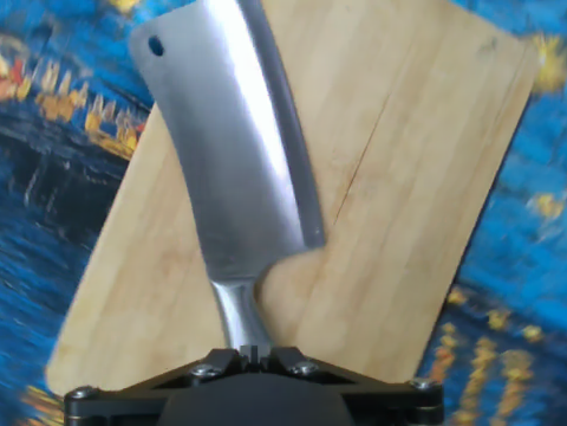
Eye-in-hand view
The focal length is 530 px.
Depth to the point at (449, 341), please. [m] Its depth is about 0.404 m.
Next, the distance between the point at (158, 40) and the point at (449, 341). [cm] approx 29.4 cm
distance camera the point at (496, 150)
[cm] Close to 38.2 cm.
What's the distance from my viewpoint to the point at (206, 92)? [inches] Roughly 12.9 in from the viewpoint.
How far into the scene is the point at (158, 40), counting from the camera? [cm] It's 31.9 cm away.
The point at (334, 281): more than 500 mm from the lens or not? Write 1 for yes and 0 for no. 0
